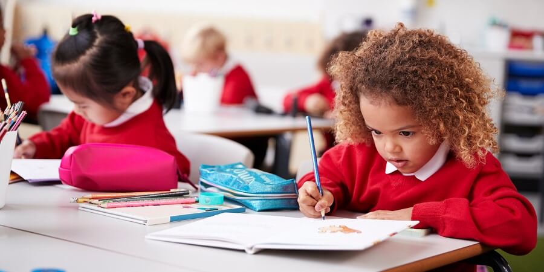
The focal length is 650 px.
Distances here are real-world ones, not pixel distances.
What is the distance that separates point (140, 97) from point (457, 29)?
381 cm

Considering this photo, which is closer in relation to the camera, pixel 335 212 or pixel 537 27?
pixel 335 212

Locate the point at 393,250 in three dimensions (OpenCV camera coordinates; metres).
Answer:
(0.18, 0.17, 0.98)

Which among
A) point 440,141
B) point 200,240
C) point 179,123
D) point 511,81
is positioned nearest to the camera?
point 200,240

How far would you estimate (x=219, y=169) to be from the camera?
56.2 inches

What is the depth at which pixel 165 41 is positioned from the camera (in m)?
4.70

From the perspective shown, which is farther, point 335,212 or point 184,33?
point 184,33

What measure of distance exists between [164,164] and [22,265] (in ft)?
1.85

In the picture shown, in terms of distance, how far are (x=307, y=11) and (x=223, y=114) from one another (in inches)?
85.4

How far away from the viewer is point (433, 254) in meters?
0.98

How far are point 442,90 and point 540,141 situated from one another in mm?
3941

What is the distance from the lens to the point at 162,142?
1751 mm

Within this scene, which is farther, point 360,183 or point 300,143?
point 300,143

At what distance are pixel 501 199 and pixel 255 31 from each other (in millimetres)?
3889

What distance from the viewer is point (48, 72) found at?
13.4ft

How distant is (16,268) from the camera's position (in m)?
0.85

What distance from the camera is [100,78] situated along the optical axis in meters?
1.72

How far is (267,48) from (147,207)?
12.6 feet

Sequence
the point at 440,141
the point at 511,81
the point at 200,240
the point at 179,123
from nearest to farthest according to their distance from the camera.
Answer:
the point at 200,240 < the point at 440,141 < the point at 179,123 < the point at 511,81

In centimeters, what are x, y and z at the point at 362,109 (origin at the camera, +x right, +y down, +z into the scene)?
(18, -5, 128)

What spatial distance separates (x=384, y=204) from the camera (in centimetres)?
133

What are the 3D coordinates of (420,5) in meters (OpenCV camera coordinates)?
(1.16, -1.02, 5.09)

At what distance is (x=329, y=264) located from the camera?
2.95 feet
